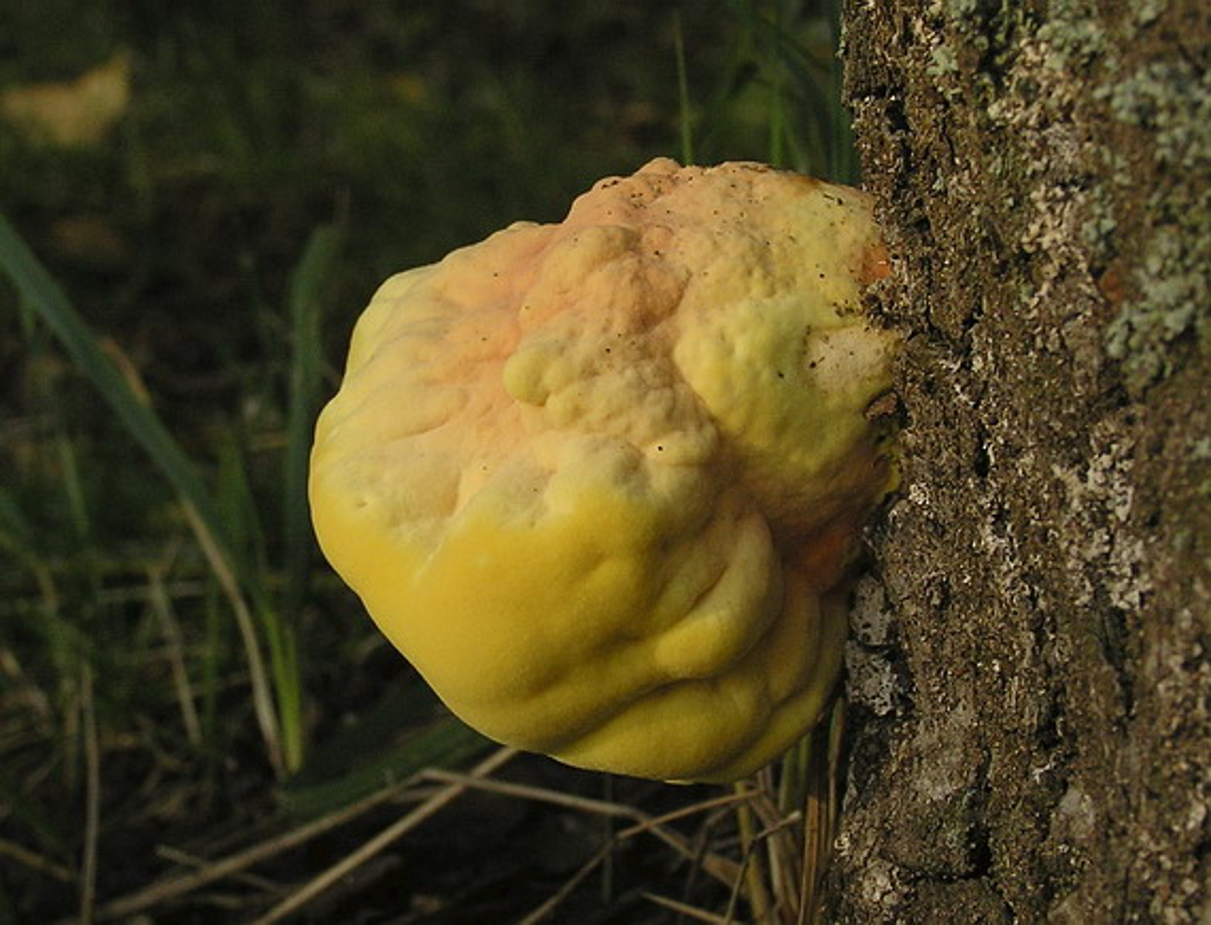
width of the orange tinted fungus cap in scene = 12.0 centimeters
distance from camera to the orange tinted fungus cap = 40.0 centimeters
